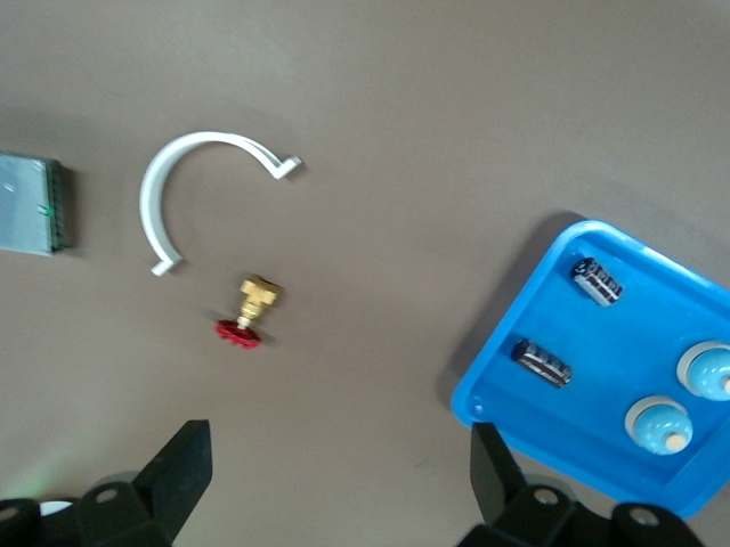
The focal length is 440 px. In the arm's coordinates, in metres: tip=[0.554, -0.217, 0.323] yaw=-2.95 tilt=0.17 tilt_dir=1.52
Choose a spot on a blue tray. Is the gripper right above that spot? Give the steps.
Blue tray: pixel (593, 377)
Going straight down, the gripper lands at: (371, 258)
Error right in the picture ~ 0.254 m
Error up in the picture ~ -0.142 m
Picture right, in the arm's axes = (cos(yaw), sin(yaw)) = (cos(-2.95), sin(-2.95)) = (-0.982, -0.190)
Picture up, in the arm's axes = (-sin(yaw), cos(yaw)) = (0.190, -0.982)
Move = error right * picture right + error up * picture up = 0.254 * (-0.982, -0.190) + (-0.142) * (0.190, -0.982) = (-0.276, 0.091) m
Goal = tip + move = (0.554, -0.217) + (-0.276, 0.091) = (0.278, -0.126) m
Distance to move = sqrt((-0.276)**2 + 0.091**2) = 0.291 m
Lined up (within 0.02 m)? 0.291 >= 0.02, so no
